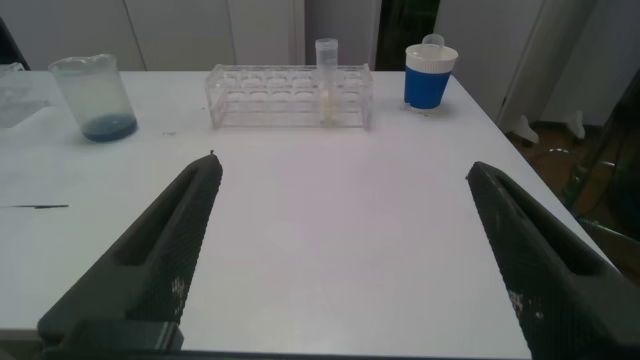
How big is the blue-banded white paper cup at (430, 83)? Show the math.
Actual size ≈ 9.4 cm
Opposite edges: (429, 108), (432, 45)
Size in the image = sqrt((432 - 429)^2 + (108 - 45)^2) = 63 px
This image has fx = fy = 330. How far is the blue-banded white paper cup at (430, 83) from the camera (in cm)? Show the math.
Depth = focal length * actual size / size in the image = 330 * 9.4 / 63 = 49.2 cm
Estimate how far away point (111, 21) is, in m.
1.274
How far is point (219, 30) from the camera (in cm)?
131.3
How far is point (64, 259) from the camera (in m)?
0.308
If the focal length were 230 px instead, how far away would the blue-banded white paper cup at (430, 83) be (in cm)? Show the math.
Depth = focal length * actual size / size in the image = 230 * 9.4 / 63 = 34.3 cm
